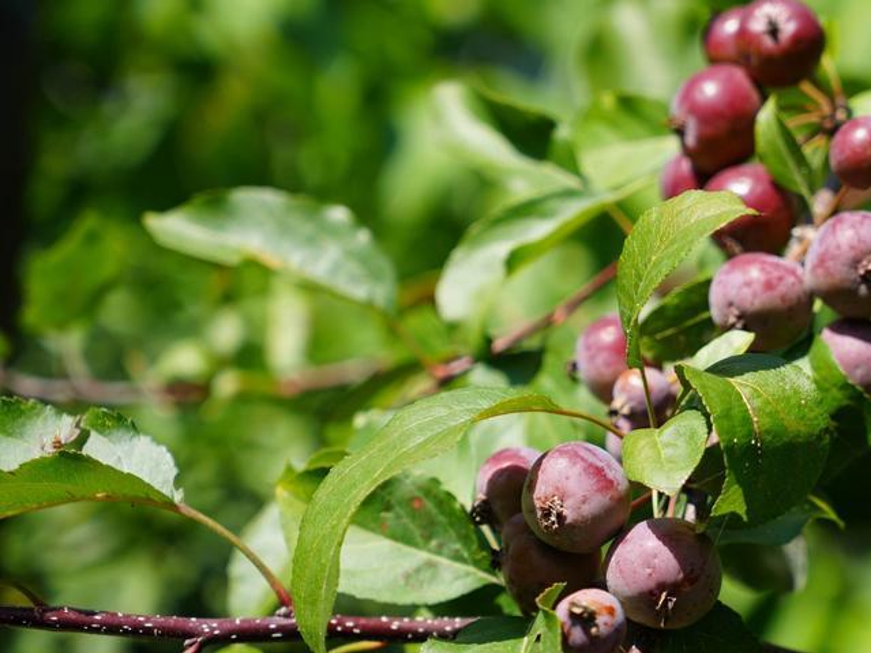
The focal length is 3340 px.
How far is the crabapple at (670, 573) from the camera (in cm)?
69.8
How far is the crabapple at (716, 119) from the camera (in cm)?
78.5
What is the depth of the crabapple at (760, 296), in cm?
73.5
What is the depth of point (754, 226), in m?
0.766
